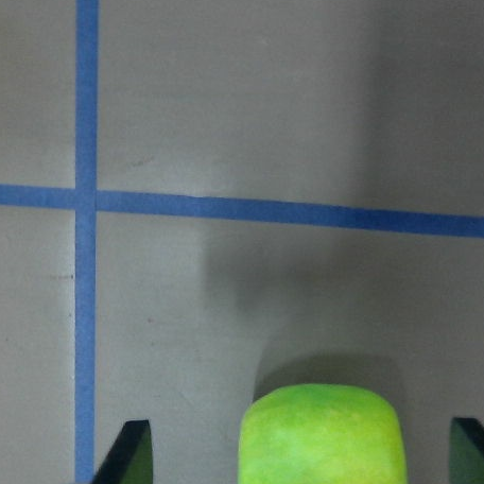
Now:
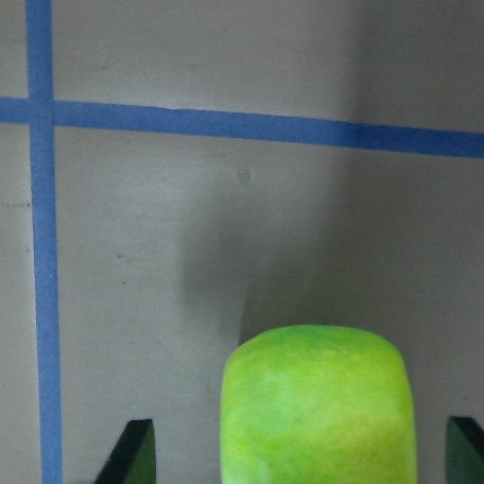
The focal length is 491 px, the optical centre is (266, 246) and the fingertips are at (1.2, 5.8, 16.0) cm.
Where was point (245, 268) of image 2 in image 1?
[259, 330]
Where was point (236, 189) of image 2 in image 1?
[251, 264]
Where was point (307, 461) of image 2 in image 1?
out of view
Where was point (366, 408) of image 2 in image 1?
[364, 462]
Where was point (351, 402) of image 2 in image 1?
[351, 457]
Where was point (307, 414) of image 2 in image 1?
[313, 467]
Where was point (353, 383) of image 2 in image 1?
[353, 440]
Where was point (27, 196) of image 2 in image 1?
[71, 270]
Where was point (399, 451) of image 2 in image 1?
out of view
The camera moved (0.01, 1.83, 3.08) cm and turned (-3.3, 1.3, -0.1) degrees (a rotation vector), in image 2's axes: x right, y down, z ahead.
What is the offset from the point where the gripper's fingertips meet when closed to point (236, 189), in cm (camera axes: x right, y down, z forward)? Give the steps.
Match in image 1: (251, 264)
Lens distortion: small
Corrected for the turn = (251, 264) rotated by (3.3, -1.3, 0.1) degrees = (240, 236)
Disparity in y = 236 − 189 = 47 px
Pixels from centre = 236 − 246 = -10 px
Depth = (focal length × move down − pixels from centre × move ahead) ÷ disparity = (491 × 1.83 − (-10) × 3.08) ÷ 47 = (898.53 − (-30.8)) ÷ 47 = 929.33 ÷ 47 = 19.8 cm
Right of the camera = (x − centre x) × depth ÷ focal length = (236 − 266) × 19.8 ÷ 491 = -1.2 cm
Down from the camera = (y − centre y) × depth ÷ focal length = (189 − 246) × 19.8 ÷ 491 = -2.3 cm
Offset = (right, down, depth) − fingertips = (-1.2, -2.3, 19.8) − (1.2, 5.8, 16.0) = (-2.4, -8.1, 3.8) cm
Between the fingers? no
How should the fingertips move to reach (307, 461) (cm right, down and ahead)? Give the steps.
Match in image 1: out of view, so can't triangulate
Estimated depth ≈ 15.5 cm
Right of the camera = (x − centre x) × depth ÷ focal length = (307 − 266) × 15.5 ÷ 491 = 1.3 cm
Down from the camera = (y − centre y) × depth ÷ focal length = (461 − 246) × 15.5 ÷ 491 = 6.8 cm
Offset = (right, down, depth) − fingertips = (1.3, 6.8, 15.5) − (1.2, 5.8, 16.0) = (0.1, 1.0, -0.5) cm
Between the fingers? yes
